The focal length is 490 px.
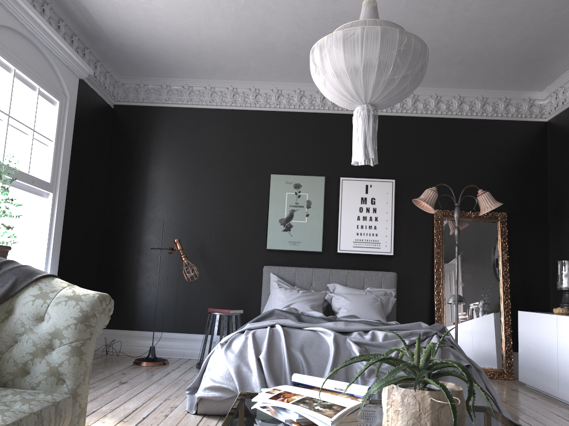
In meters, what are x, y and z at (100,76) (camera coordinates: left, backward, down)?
(2.44, -6.55, -1.95)

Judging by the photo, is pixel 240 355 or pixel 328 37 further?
pixel 240 355

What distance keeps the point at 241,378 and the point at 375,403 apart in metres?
1.88

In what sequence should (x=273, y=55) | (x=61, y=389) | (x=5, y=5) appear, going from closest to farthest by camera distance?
(x=61, y=389)
(x=5, y=5)
(x=273, y=55)

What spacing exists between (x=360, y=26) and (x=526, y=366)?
4704 mm

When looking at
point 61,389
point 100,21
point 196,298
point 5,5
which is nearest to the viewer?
point 61,389

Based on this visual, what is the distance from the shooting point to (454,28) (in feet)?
17.5

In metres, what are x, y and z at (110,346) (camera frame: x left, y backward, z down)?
(2.35, -6.66, 1.68)

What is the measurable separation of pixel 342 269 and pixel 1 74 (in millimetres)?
4517

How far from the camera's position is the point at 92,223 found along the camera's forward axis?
261 inches

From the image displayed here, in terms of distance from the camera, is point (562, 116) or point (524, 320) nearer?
point (524, 320)

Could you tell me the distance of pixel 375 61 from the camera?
294 cm

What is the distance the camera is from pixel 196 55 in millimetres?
6297

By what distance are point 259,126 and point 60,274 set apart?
3269mm

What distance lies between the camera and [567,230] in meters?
6.26

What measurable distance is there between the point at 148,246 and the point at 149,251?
0.07 meters

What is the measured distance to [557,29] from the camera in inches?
207

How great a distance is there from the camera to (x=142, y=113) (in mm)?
7115

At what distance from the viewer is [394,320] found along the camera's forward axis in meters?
6.49

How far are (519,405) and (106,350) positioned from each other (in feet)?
16.6

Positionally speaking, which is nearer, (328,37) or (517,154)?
(328,37)

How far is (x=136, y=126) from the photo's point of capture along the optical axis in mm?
7095

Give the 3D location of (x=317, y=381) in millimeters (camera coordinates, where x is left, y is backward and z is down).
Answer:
(-122, -1816, 587)
